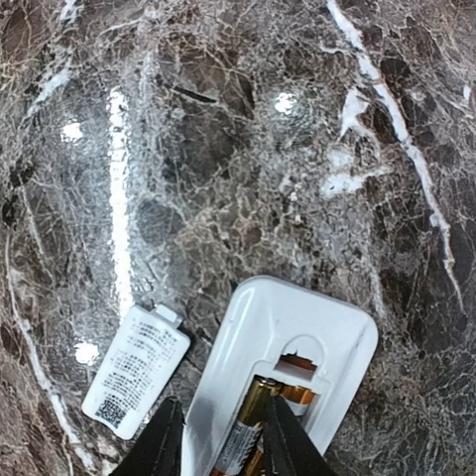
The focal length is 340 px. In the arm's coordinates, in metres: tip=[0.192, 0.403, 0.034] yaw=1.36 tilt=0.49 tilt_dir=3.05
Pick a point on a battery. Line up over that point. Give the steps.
Battery: at (240, 441)
Where the gripper would land: (225, 411)
Offset right in the image ≈ 0.005 m
Offset up in the image ≈ -0.012 m
Image right, in the arm's axes = (cos(yaw), sin(yaw)) = (cos(1.36), sin(1.36)) = (0.209, 0.978)
Image up, in the arm's axes = (-sin(yaw), cos(yaw)) = (-0.978, 0.209)
Move = offset right × image right + offset up × image up = 0.005 × (0.209, 0.978) + (-0.012) × (-0.978, 0.209) = (0.013, 0.002) m
New position = tip + move = (0.192, 0.403) + (0.013, 0.002) = (0.205, 0.405) m
Length of the move = √(0.013² + 0.002²) = 0.013 m
Lined up to begin with (within 0.02 m)? 0.013 < 0.02, so yes
